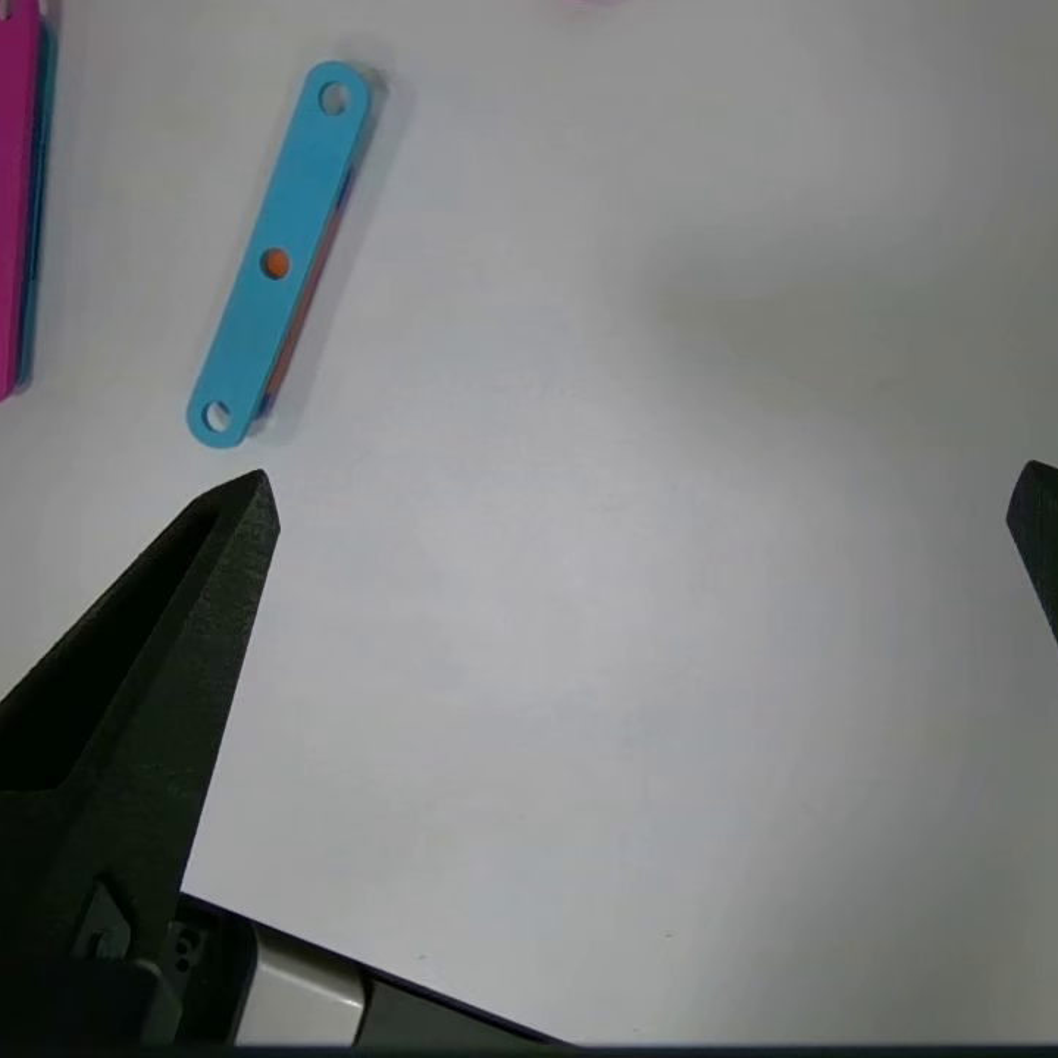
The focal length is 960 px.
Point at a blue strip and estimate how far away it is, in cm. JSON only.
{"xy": [310, 178], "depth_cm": 27.9}
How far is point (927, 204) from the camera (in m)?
0.268
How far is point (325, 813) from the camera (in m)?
0.330
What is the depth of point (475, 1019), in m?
0.397
